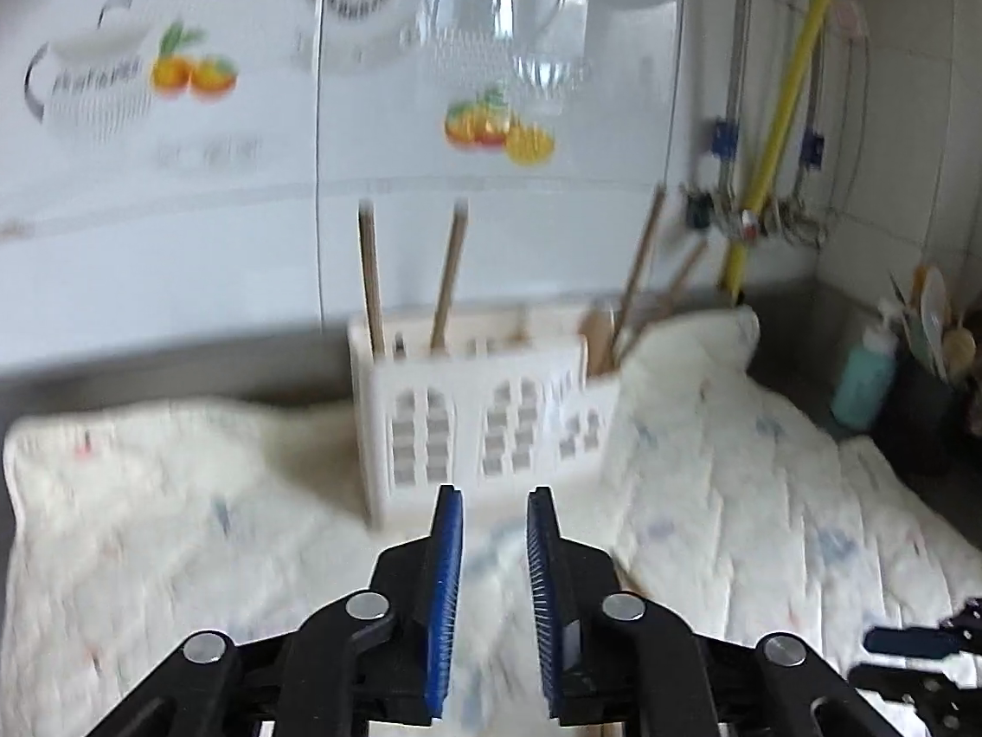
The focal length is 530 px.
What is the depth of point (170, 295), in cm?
35.7
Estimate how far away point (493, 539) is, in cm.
37.3
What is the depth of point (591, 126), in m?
0.44
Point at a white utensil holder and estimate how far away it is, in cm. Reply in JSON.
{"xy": [496, 415], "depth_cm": 34.8}
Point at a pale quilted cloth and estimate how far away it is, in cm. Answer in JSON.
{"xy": [169, 520], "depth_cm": 34.4}
